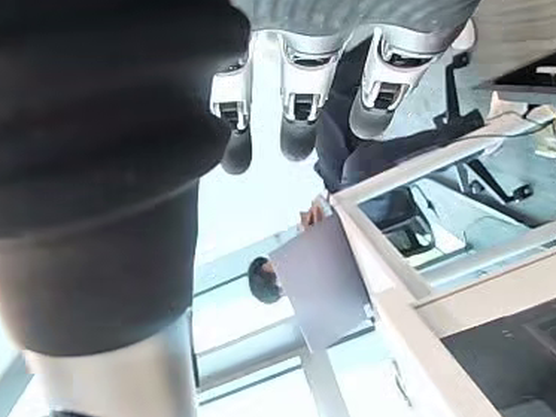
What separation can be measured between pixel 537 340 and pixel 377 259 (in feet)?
1.27

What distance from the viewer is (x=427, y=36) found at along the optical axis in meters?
0.13

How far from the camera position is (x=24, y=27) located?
0.05m

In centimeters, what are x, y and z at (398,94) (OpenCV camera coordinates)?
(4.0, -3.8, 17.2)

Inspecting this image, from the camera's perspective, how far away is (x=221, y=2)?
0.07m

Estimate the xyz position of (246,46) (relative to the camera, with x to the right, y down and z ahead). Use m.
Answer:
(-0.005, -0.025, 0.076)

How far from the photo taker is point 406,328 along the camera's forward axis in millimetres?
668

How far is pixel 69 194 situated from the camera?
0.06 m

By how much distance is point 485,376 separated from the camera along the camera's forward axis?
1.829ft

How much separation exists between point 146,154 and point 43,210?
1.6cm

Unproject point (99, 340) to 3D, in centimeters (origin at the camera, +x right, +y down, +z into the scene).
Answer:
(-2.7, 2.0, 6.4)

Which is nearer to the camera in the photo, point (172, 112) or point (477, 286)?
point (172, 112)

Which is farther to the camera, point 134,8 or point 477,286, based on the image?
point 477,286

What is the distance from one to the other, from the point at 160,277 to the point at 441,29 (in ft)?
0.32

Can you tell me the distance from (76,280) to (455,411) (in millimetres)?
535

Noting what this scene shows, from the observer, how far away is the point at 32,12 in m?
0.05

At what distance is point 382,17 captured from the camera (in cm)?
12.0

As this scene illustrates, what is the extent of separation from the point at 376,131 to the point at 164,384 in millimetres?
161

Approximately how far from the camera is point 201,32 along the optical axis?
0.06 m
